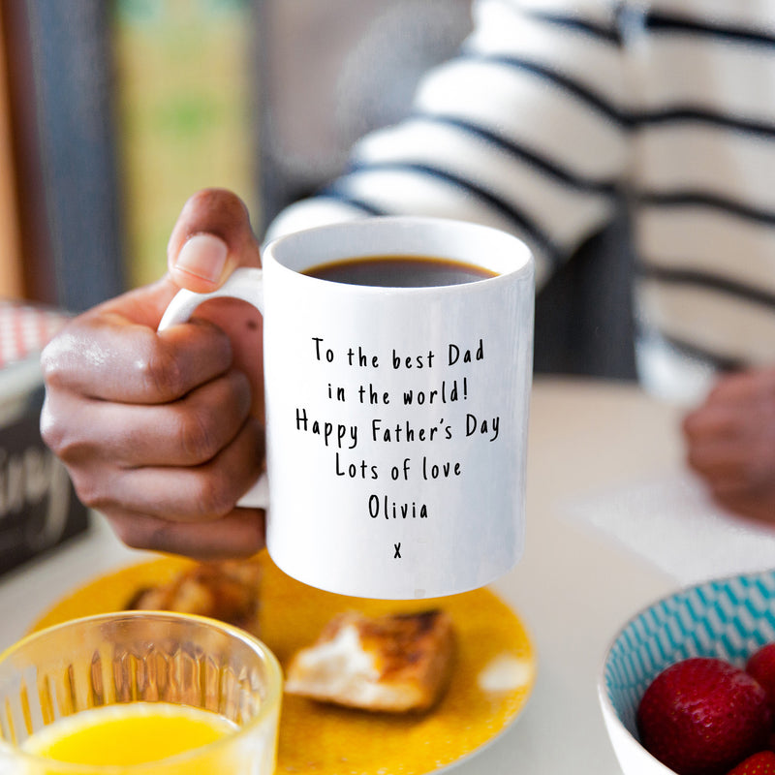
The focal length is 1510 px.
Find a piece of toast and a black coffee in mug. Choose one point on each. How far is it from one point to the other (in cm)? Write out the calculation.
Piece of toast: pixel (378, 662), depth ≈ 52.5 cm
Black coffee in mug: pixel (399, 271), depth ≈ 48.2 cm
Gap in the image plane ≈ 13.3 cm
Depth gap = 52.5 - 48.2 = 4.3 cm
Distance = √(gap in the image plane² + depth gap²) = √(13.3² + 4.3²) = 14.0 cm
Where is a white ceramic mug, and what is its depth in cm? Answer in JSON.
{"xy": [392, 409], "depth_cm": 44.1}
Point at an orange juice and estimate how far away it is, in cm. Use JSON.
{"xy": [134, 735], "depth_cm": 44.7}
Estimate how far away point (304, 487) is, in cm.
46.0
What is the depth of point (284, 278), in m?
0.45
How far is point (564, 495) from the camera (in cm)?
70.0
